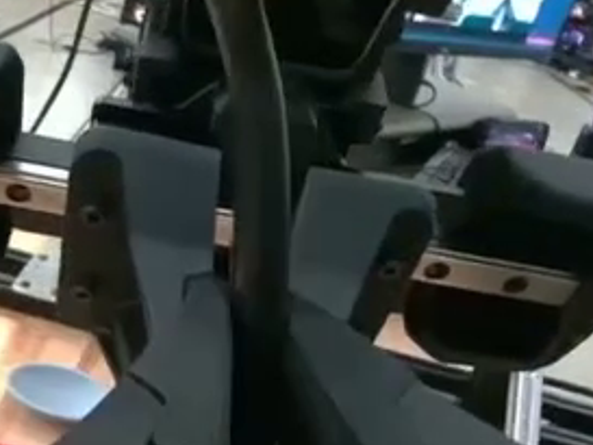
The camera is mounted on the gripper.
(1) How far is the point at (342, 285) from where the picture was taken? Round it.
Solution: 6 inches.
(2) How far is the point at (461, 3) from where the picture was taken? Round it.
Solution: 43 inches.
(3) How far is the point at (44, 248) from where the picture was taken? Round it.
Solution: 27 inches.
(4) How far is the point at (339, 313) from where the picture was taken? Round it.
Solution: 6 inches.
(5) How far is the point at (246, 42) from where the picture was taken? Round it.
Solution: 3 inches.
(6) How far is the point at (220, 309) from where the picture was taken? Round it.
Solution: 4 inches.
